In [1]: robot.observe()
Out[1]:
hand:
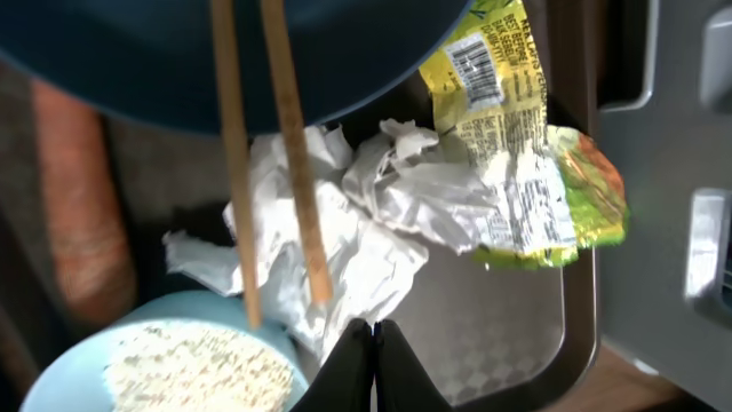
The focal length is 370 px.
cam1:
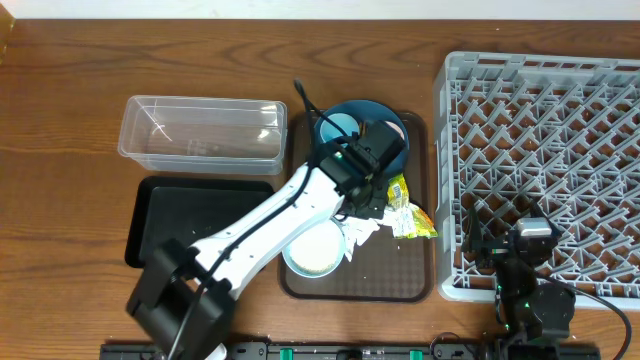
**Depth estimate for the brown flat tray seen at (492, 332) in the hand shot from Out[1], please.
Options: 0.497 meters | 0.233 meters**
0.233 meters

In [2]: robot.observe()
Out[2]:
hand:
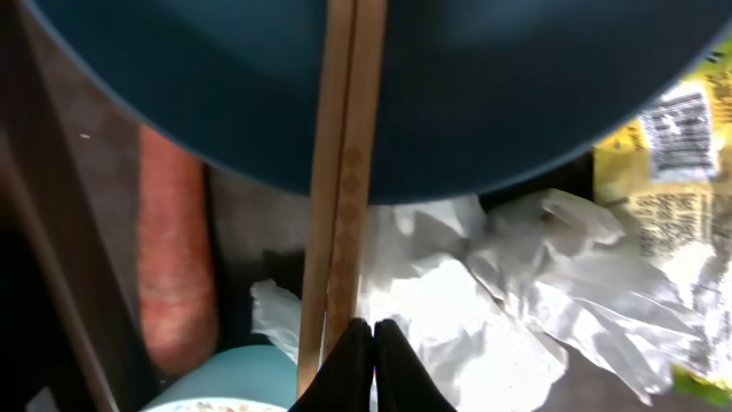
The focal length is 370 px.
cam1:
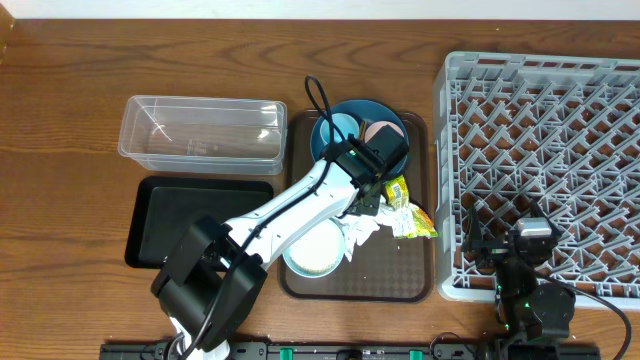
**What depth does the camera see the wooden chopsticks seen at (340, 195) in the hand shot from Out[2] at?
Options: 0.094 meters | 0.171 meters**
0.094 meters

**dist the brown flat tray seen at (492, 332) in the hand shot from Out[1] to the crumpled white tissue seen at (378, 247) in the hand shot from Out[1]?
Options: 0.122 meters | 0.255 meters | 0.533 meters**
0.122 meters

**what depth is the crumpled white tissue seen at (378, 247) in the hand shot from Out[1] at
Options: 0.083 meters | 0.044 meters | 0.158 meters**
0.158 meters

